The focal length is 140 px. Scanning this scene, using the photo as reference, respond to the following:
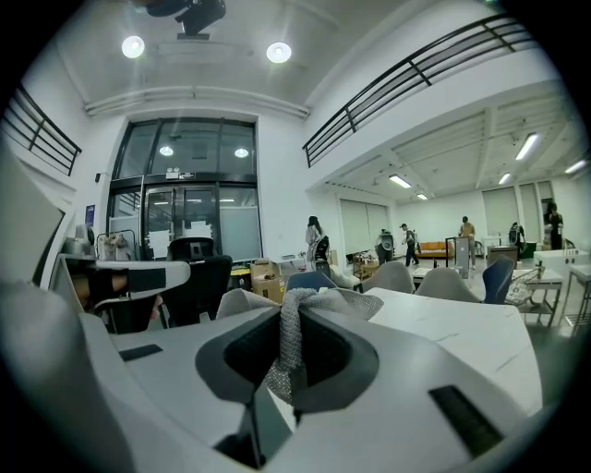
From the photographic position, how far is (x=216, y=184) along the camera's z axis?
2.662m

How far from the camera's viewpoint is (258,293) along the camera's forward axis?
210.0 cm

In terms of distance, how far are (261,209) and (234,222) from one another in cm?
66.7

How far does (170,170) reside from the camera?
2.164m

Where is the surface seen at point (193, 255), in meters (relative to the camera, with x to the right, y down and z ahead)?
(-0.559, 0.092, 0.690)

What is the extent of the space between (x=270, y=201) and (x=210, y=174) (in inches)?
57.50

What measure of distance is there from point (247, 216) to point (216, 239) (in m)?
0.847

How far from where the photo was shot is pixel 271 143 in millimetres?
3005

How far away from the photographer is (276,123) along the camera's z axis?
309.7 centimetres

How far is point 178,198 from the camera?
2321mm

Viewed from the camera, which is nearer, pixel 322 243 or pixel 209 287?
pixel 209 287

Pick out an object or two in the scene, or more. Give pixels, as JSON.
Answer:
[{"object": "knitted cloth", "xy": [314, 300]}]

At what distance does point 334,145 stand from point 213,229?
121.86 inches

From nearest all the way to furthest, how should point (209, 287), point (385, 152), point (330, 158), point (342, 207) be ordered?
1. point (209, 287)
2. point (385, 152)
3. point (330, 158)
4. point (342, 207)

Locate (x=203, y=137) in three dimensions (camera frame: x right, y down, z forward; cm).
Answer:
(-212.9, -245.7, 256.1)

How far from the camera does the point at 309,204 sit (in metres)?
3.427

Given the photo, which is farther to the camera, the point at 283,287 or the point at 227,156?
the point at 227,156

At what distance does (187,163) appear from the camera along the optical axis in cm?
240.4
